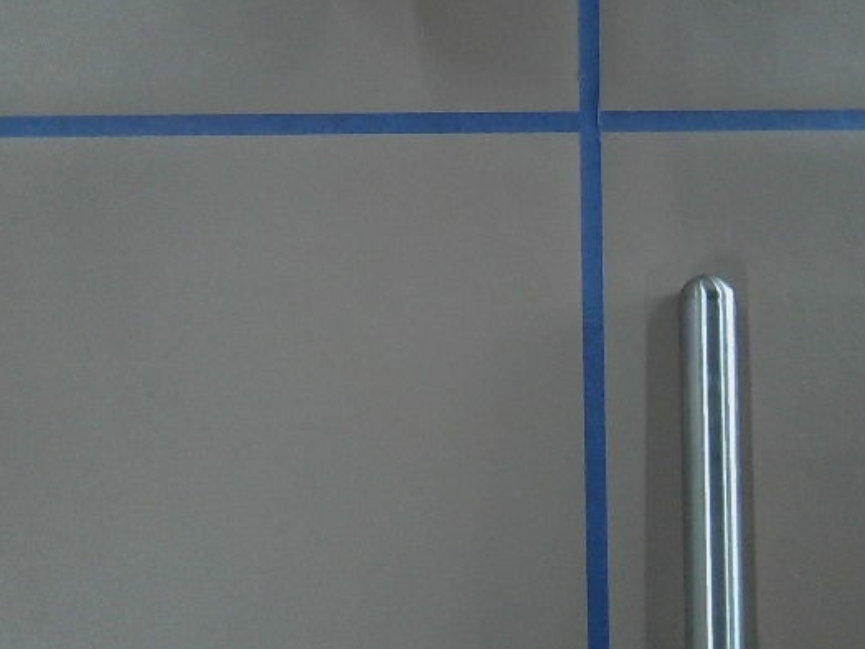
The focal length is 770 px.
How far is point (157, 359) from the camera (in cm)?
35.6
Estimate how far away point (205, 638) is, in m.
0.352
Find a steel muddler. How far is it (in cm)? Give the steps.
Location: (713, 497)
Edges: (684, 494), (743, 494)
Size in the image = 743 − 684 = 59 px
Physical size ≈ 2.6 cm
Depth = focal length × physical size ÷ size in the image = 770 × 2.6 ÷ 59 = 33.9 cm
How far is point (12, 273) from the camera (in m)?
0.357
